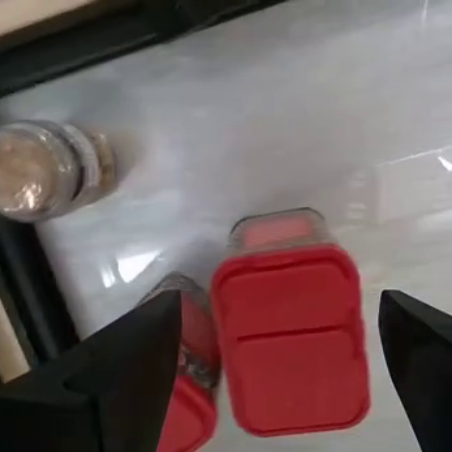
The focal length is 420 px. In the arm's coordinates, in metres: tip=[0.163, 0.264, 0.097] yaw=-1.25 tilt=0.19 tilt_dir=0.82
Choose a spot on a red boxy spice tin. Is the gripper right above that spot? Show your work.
Red boxy spice tin: at (285, 282)
Going straight down, the gripper lands at: (285, 283)
Error right in the picture ≈ 0.000 m
Error up in the picture ≈ 0.000 m
Picture right, in the arm's axes = (cos(yaw), sin(yaw)) = (cos(-1.25), sin(-1.25)) = (0.315, -0.949)
Picture up, in the arm's axes = (-sin(yaw), cos(yaw)) = (0.949, 0.315)
Move = error right × picture right + error up × picture up = 0.000 × (0.315, -0.949) + 0.000 × (0.949, 0.315) = (0.000, 0.000) m
New position = tip + move = (0.163, 0.264) + (0.000, 0.000) = (0.163, 0.264) m
Distance to move = √(0.000² + 0.000²) = 0.000 m
Lined up (within 0.02 m)? 0.000 < 0.02, so yes
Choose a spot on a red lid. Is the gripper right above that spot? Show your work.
Red lid: at (189, 416)
Going straight down, the gripper lands at: (285, 283)
Error right in the picture ≈ -0.033 m
Error up in the picture ≈ -0.047 m
Picture right, in the arm's axes = (cos(yaw), sin(yaw)) = (cos(-1.25), sin(-1.25)) = (0.315, -0.949)
Picture up, in the arm's axes = (-sin(yaw), cos(yaw)) = (0.949, 0.315)
Move = error right × picture right + error up × picture up = -0.033 × (0.315, -0.949) + (-0.047) × (0.949, 0.315) = (-0.055, 0.017) m
New position = tip + move = (0.163, 0.264) + (-0.055, 0.017) = (0.108, 0.281) m
Distance to move = √((-0.055)² + 0.017²) = 0.058 m
Lined up (within 0.02 m)? 0.058 ≥ 0.02, so no
